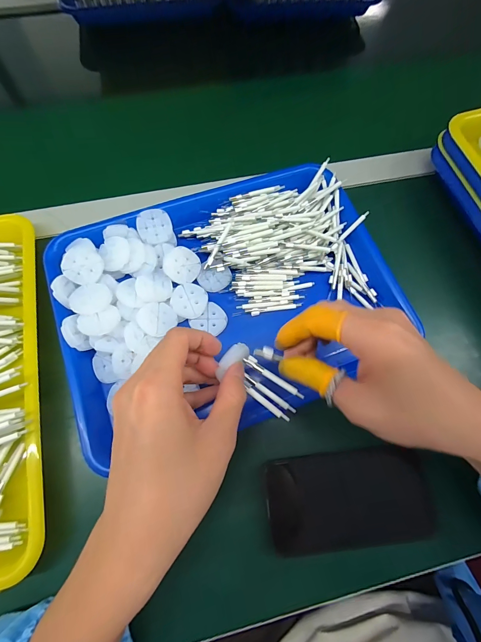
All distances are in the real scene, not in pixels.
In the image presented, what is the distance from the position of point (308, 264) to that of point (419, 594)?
38.0 centimetres

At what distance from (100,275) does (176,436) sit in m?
0.19

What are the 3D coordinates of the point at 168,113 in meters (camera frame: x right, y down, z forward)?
(-0.166, -0.475, 0.686)

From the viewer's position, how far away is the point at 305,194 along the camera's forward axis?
1.095ft

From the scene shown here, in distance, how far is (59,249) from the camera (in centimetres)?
29.9

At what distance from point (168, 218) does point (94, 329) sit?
137mm

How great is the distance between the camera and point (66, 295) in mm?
278

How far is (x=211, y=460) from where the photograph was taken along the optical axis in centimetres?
18.7

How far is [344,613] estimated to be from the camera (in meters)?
0.32

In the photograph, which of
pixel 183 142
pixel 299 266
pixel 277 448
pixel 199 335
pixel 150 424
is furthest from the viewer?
pixel 183 142

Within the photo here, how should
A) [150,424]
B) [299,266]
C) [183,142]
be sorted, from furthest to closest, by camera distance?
[183,142] > [299,266] > [150,424]

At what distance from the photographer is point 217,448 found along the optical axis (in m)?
0.19

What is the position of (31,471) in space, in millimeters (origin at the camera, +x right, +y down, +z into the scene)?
(-168, 121, 241)

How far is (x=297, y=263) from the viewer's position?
0.32m

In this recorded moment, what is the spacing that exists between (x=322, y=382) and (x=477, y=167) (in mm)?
307

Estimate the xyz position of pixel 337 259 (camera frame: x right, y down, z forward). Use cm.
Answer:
(10.8, -6.8, 33.2)

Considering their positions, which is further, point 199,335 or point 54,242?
point 54,242

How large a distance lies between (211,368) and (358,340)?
11.3cm

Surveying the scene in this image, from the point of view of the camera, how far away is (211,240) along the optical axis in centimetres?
32.7

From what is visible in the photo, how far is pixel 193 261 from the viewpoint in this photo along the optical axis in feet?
1.01

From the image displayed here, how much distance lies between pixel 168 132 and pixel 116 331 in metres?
0.65

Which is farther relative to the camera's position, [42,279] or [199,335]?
[42,279]
